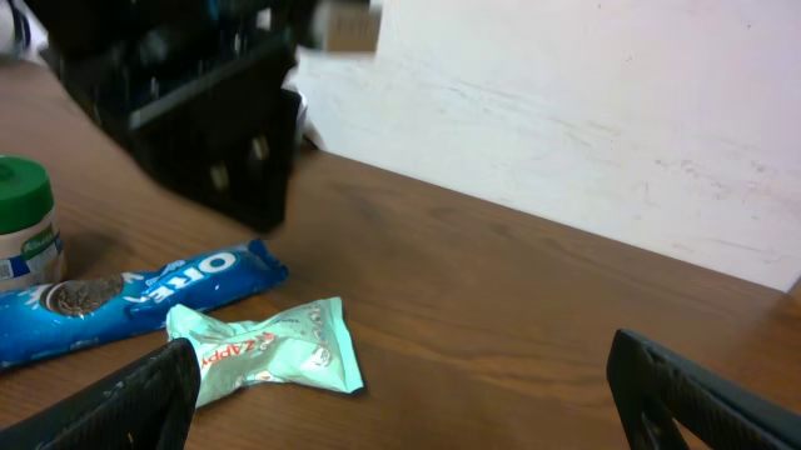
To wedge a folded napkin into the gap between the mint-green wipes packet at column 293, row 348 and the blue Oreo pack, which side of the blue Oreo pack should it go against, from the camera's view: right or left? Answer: Right
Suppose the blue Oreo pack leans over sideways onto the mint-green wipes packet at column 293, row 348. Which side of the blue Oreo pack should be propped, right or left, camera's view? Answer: Right
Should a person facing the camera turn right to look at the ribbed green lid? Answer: Yes
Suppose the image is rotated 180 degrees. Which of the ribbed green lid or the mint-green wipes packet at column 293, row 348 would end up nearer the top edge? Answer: The mint-green wipes packet
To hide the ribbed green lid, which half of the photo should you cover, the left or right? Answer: Left
